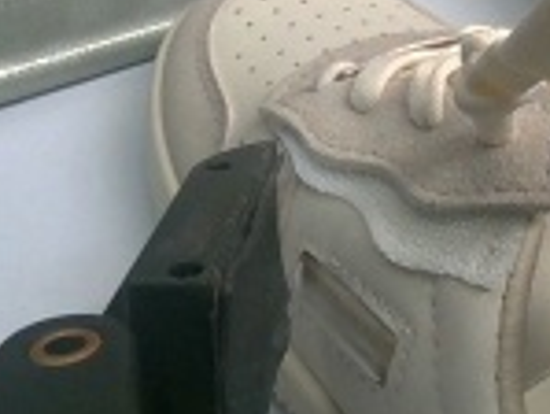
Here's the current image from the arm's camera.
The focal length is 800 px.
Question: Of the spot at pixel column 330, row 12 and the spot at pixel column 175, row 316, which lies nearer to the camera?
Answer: Comparing the spot at pixel column 330, row 12 with the spot at pixel column 175, row 316, the nearer to the camera is the spot at pixel column 175, row 316.

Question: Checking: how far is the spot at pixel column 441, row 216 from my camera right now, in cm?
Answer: The spot at pixel column 441, row 216 appears at a camera distance of 11.5 cm.

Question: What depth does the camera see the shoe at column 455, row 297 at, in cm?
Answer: The picture puts the shoe at column 455, row 297 at a depth of 10.7 cm.

